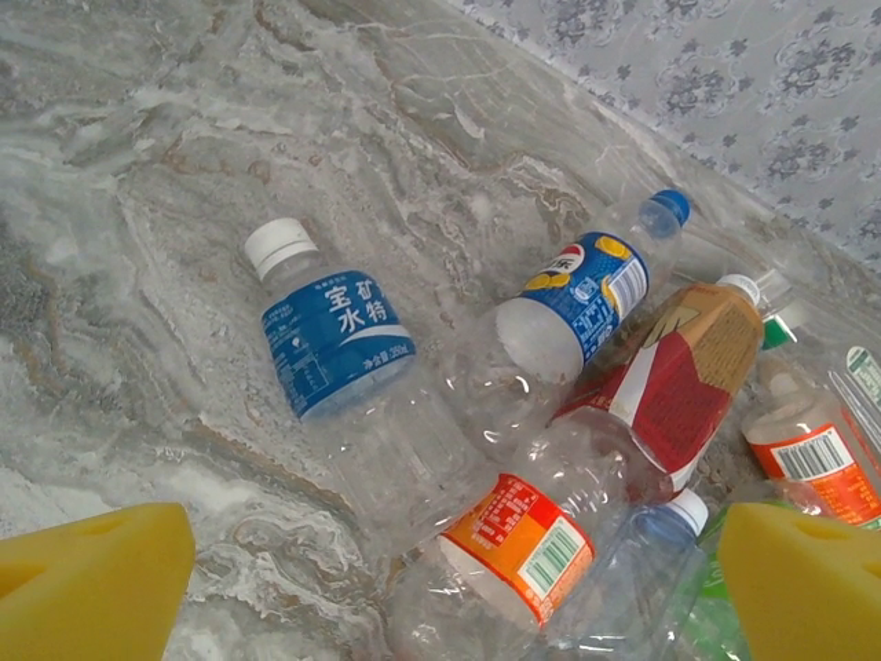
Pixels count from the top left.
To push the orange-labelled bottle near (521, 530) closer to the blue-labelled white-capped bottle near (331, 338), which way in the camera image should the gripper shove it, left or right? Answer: left
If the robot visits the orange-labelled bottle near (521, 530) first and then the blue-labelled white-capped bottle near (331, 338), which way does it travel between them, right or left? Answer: left
